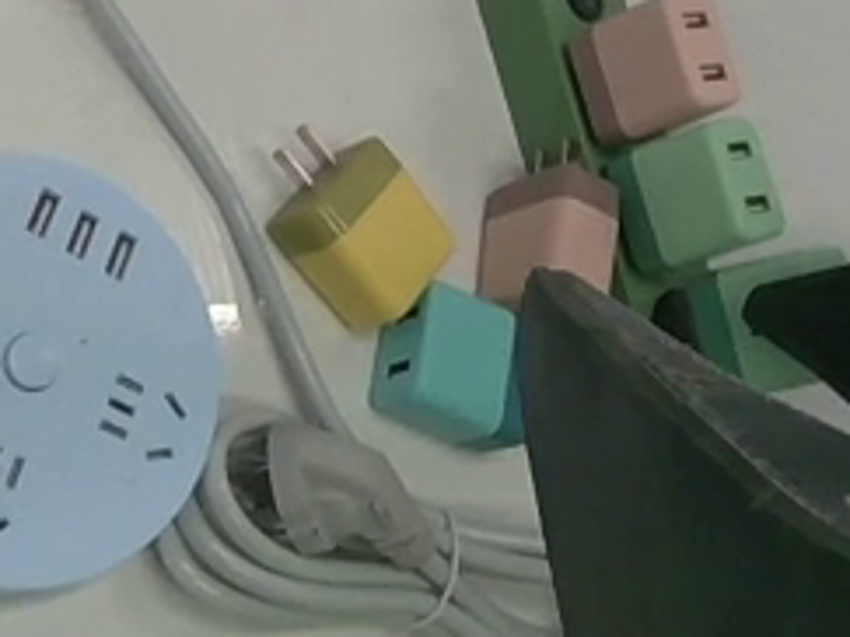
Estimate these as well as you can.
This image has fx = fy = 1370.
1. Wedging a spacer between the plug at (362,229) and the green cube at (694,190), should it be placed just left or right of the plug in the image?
Right
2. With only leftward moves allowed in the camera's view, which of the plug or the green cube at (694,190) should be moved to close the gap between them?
The green cube
